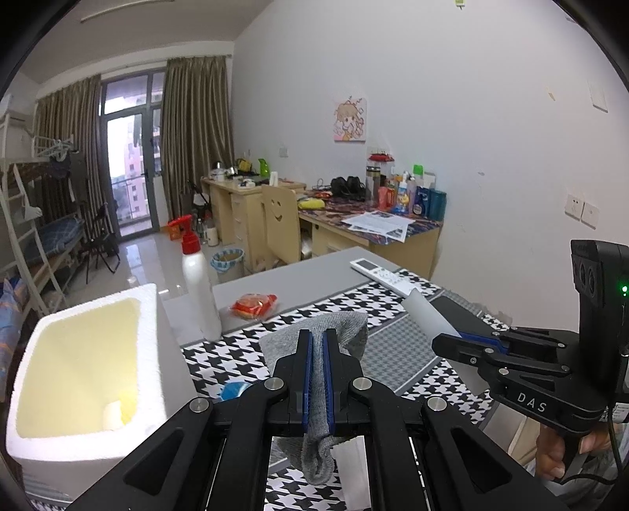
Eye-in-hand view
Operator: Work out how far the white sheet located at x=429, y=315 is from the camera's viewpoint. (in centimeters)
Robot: It's roughly 18.2 cm from the lens.
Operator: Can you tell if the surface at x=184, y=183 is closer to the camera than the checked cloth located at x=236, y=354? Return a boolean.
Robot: false
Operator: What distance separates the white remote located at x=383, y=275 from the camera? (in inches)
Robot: It's roughly 20.9 in from the lens.
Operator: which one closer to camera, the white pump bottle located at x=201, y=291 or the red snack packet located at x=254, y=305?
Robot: the white pump bottle
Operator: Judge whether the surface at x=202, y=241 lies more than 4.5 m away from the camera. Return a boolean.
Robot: false
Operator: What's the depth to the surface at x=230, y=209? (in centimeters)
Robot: Looks like 248.6 cm.
